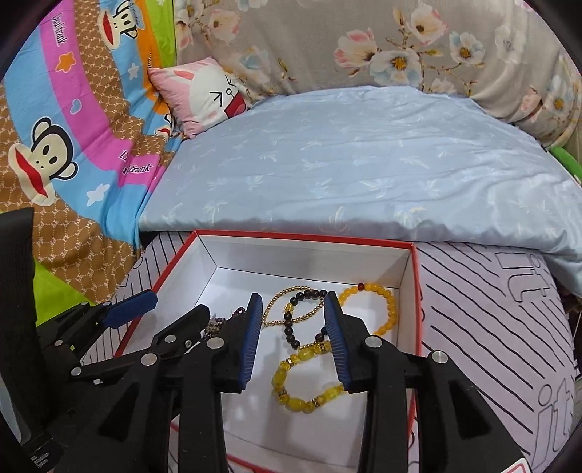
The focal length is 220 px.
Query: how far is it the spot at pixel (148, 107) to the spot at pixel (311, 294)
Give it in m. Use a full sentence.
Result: The estimated distance from the spot at pixel (311, 294) to the spot at pixel (148, 107) is 0.793 metres.
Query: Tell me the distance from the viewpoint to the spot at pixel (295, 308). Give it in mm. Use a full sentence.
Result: The distance between the lens and the spot at pixel (295, 308) is 221 millimetres.
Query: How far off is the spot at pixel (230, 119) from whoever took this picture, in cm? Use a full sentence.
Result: Seen from the camera, the spot at pixel (230, 119) lies at a depth of 74.6 centimetres.
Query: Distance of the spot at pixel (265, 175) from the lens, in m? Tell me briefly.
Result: The depth of the spot at pixel (265, 175) is 0.359 metres.
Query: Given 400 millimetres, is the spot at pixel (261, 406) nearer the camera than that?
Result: Yes.
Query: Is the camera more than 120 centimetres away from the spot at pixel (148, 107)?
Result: No.
